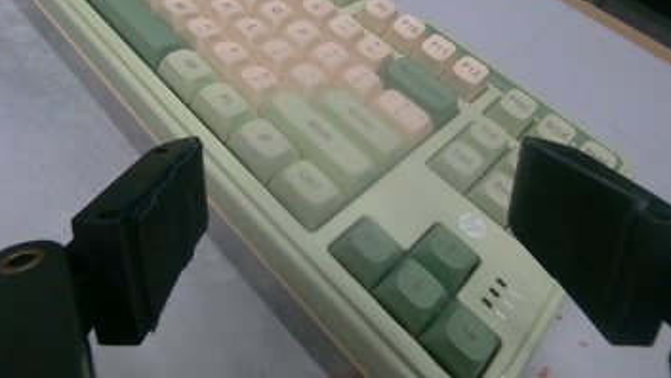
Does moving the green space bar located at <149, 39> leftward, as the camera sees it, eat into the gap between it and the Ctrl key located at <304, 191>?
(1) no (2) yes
(1)
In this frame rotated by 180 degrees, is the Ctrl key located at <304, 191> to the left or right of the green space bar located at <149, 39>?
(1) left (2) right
(1)
